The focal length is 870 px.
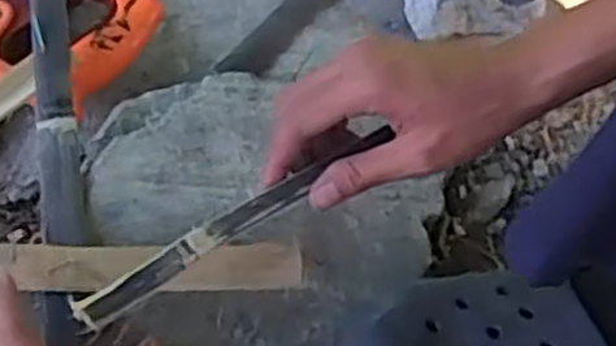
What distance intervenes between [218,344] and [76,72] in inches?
8.22

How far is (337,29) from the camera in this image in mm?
672

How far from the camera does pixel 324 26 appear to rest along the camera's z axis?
67.0 centimetres

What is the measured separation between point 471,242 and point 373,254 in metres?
0.096

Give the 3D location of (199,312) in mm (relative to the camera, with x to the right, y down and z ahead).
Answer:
(-66, 85, 524)

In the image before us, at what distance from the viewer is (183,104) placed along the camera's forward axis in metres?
0.571

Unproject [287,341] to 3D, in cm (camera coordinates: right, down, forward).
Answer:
(-1.3, 10.3, 53.5)

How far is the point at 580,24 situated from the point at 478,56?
0.179ft

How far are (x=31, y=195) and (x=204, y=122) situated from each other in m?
0.139

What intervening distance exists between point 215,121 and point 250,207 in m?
0.099

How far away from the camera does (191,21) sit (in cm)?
66.3

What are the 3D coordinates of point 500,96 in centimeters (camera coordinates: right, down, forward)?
(10.1, -4.1, 48.7)

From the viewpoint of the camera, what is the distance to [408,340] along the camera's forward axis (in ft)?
1.633

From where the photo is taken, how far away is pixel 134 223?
526mm

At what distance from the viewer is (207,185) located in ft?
1.814

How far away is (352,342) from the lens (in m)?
0.496

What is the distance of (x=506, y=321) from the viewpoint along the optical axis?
0.522 metres
